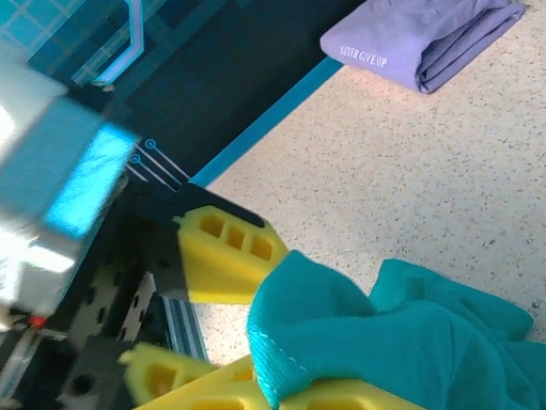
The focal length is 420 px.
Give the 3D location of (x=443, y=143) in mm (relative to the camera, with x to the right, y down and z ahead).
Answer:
(181, -65, 445)

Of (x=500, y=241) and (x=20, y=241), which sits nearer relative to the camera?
(x=20, y=241)

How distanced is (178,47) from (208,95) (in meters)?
0.09

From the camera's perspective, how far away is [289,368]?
0.228 ft

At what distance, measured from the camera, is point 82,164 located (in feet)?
0.31

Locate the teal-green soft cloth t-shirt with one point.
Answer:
(429, 356)

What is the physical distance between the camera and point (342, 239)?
1.473ft

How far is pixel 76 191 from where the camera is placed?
0.303 feet

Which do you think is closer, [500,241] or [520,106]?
[500,241]

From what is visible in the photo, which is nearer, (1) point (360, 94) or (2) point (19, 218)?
(2) point (19, 218)

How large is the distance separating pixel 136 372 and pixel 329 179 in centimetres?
41.7

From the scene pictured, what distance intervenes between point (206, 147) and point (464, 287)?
51.8 cm

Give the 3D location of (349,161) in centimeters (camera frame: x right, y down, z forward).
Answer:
(9.4, -5.3, 51.6)

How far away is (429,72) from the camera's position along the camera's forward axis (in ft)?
1.63

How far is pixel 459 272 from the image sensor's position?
35.2 cm

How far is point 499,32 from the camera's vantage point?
1.604 feet

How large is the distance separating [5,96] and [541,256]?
35.7 cm

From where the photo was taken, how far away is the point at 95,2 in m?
0.57
